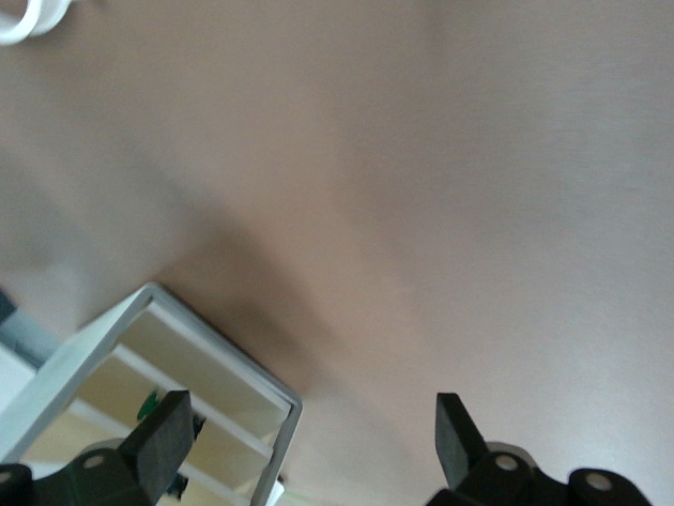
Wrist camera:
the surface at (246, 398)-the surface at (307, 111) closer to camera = The surface at (307, 111)
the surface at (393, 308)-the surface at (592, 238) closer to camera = The surface at (592, 238)
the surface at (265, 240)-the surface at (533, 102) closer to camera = The surface at (533, 102)
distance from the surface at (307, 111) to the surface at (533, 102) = 13.9 centimetres
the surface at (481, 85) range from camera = 23.1 centimetres
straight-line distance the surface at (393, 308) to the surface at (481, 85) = 21.9 centimetres
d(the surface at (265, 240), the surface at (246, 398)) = 29.6 centimetres
